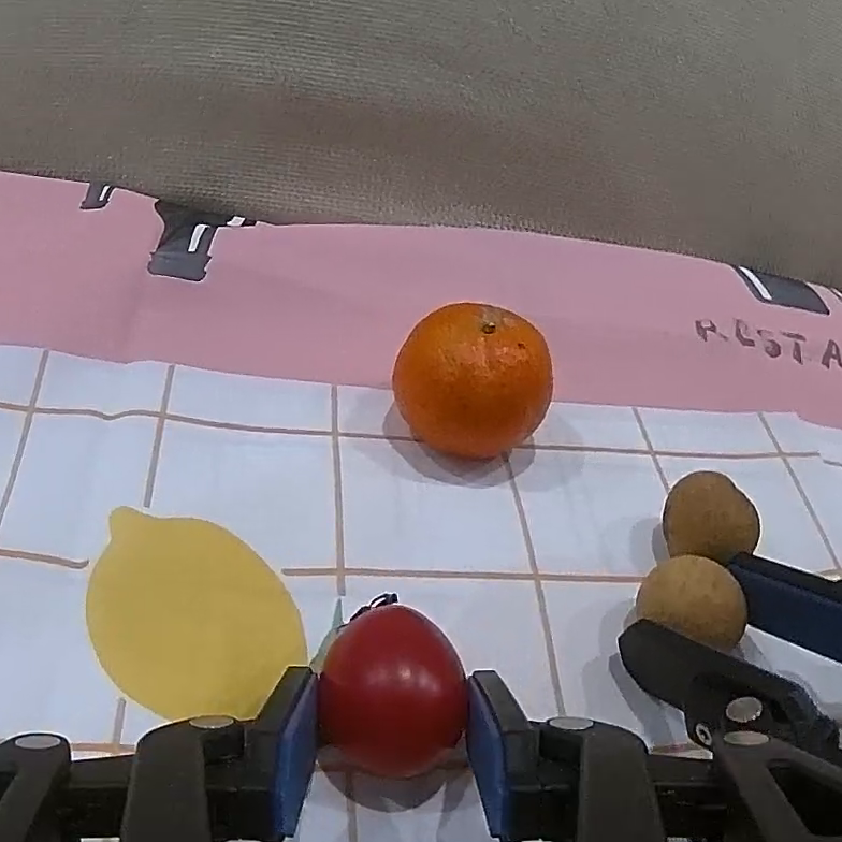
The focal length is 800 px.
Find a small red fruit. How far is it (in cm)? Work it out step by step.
Location: (392, 683)
Endpoints: (330, 646), (456, 743)
Size in the image = sqrt((456 - 330)**2 + (743 - 646)**2) = 159 px
Physical size ~ 2.9 cm
Distance from the camera = focal length * physical size / size in the image = 800 * 2.9 / 159 = 14.6 cm
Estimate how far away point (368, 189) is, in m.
0.33
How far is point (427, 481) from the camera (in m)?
0.21
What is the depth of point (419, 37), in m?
0.29
